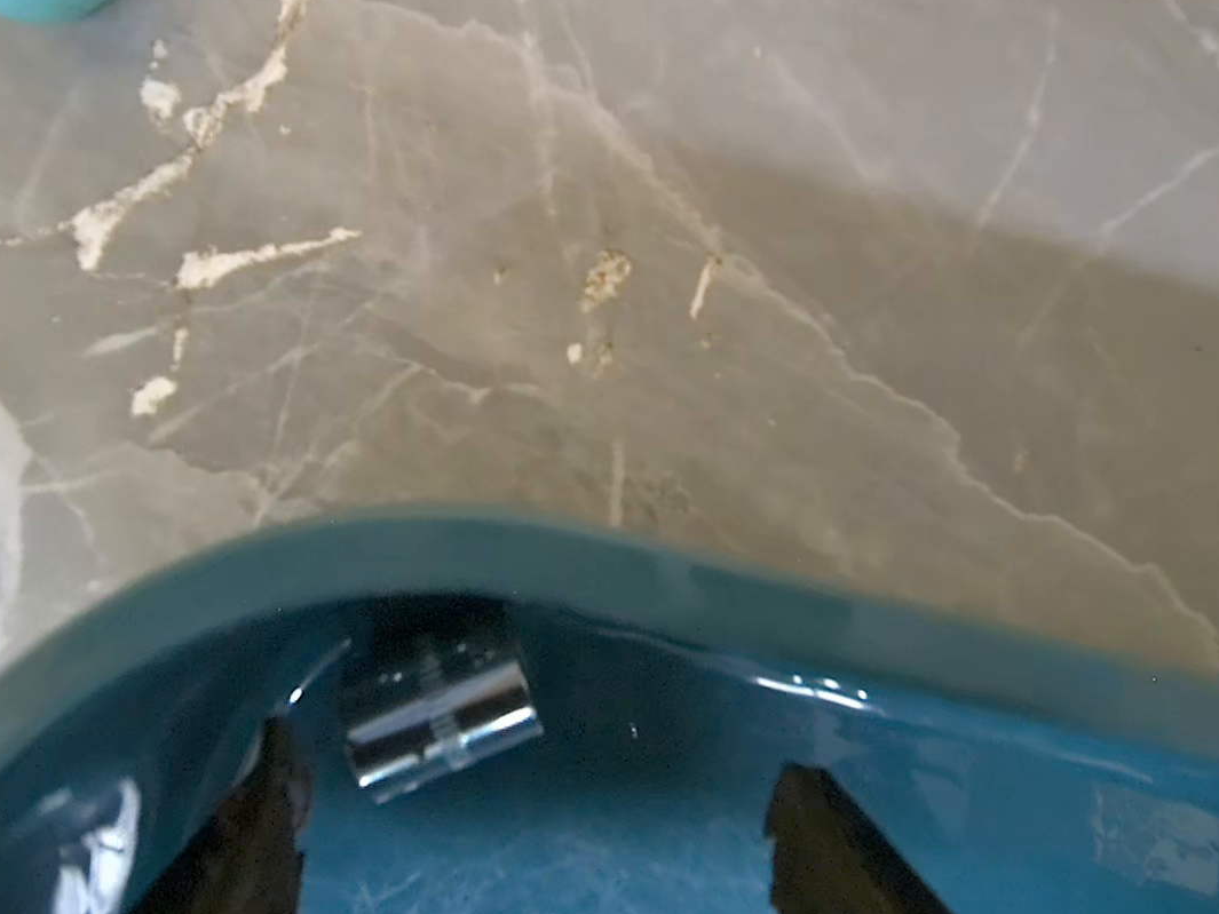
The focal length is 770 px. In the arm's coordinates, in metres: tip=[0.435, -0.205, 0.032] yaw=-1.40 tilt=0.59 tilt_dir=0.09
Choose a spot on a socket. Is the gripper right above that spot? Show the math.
Socket: at (438, 721)
Going straight down, the gripper lands at: (518, 753)
Error right in the image ≈ -0.012 m
Error up in the image ≈ 0.007 m
Image right, in the arm's axes = (cos(yaw), sin(yaw)) = (cos(-1.40), sin(-1.40)) = (0.170, -0.985)
Image up, in the arm's axes = (-sin(yaw), cos(yaw)) = (0.985, 0.170)
Move = error right × image right + error up × image up = -0.012 × (0.170, -0.985) + 0.007 × (0.985, 0.170) = (0.005, 0.013) m
Goal = tip + move = (0.435, -0.205) + (0.005, 0.013) = (0.440, -0.192) m
Length of the move = √(0.005² + 0.013²) = 0.014 m
Lined up (within 0.02 m)? 0.014 < 0.02, so yes
